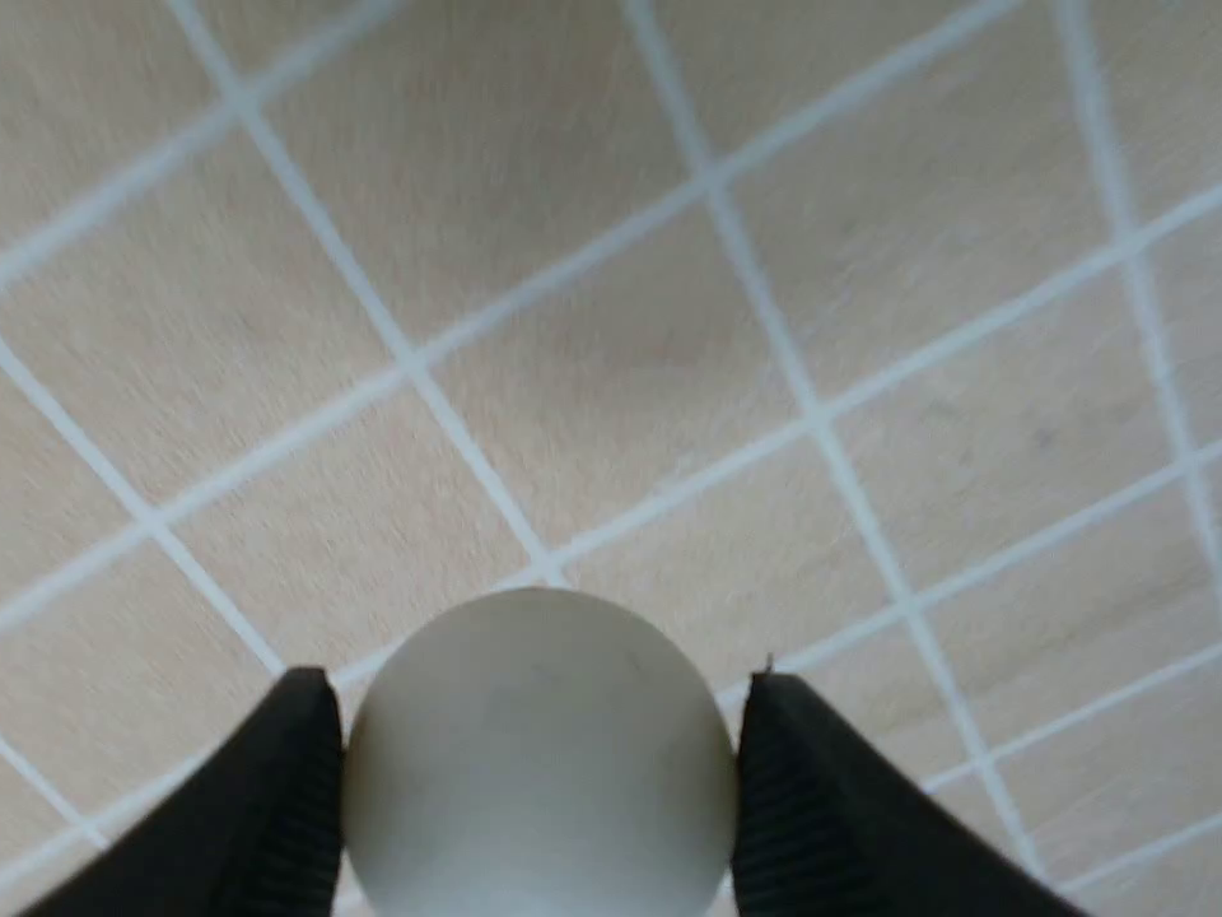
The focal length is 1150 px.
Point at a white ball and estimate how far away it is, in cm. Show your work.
Position in the image: (541, 800)
Edge pixels: (348, 752), (732, 752)
Apparent span = 732 - 348 = 384 px
True span ≈ 3.5 cm
Depth = focal length × true span / apparent span = 1150 × 3.5 / 384 = 10.5 cm
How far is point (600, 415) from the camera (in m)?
0.163
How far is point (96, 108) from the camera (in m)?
0.137
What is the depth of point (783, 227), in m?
0.150
